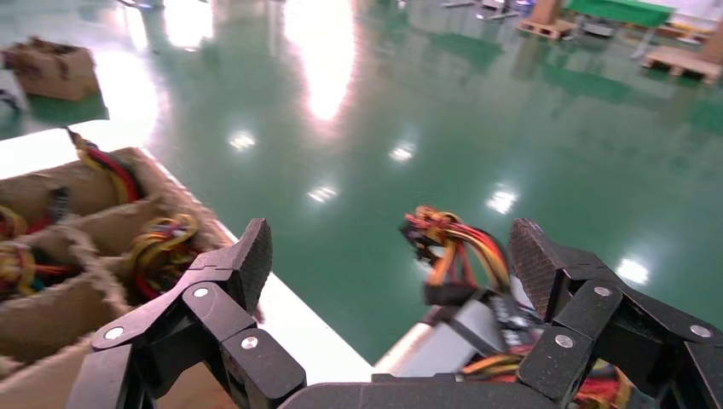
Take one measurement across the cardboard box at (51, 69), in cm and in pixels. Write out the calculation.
True size: about 34.5 cm
Edges: (48, 96), (55, 43)
Size in the image = sqrt((55 - 48)^2 + (96 - 43)^2) = 53 px
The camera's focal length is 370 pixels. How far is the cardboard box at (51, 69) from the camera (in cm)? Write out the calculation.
Depth = focal length * true size / size in the image = 370 * 34.5 / 53 = 240.8 cm
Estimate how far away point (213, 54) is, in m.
3.549
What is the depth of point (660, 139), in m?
3.442
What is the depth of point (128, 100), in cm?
268.6
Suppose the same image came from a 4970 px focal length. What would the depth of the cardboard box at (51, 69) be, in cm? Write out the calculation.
Depth = focal length * true size / size in the image = 4970 * 34.5 / 53 = 3235.2 cm
